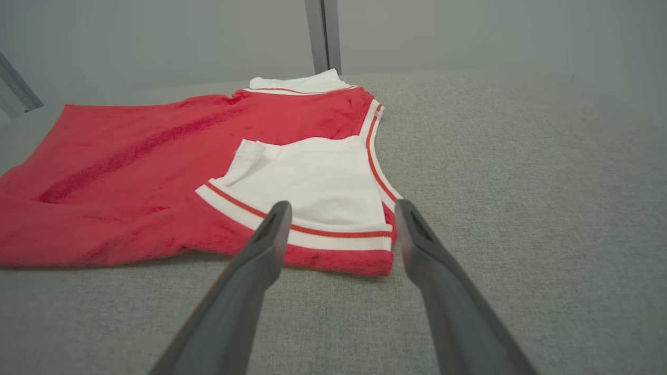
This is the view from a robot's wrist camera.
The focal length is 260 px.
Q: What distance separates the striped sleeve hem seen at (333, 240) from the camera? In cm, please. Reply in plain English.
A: The striped sleeve hem seen at (333, 240) has a depth from the camera of 17.1 cm.
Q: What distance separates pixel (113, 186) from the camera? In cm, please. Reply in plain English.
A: Pixel (113, 186) has a depth from the camera of 24.0 cm.
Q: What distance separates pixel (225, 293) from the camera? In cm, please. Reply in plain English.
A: Pixel (225, 293) has a depth from the camera of 6.6 cm.
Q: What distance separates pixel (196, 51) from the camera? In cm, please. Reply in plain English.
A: Pixel (196, 51) has a depth from the camera of 70.0 cm.
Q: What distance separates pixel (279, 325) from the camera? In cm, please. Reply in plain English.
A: Pixel (279, 325) has a depth from the camera of 15.4 cm.
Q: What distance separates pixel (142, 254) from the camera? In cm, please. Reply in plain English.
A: Pixel (142, 254) has a depth from the camera of 17.9 cm.
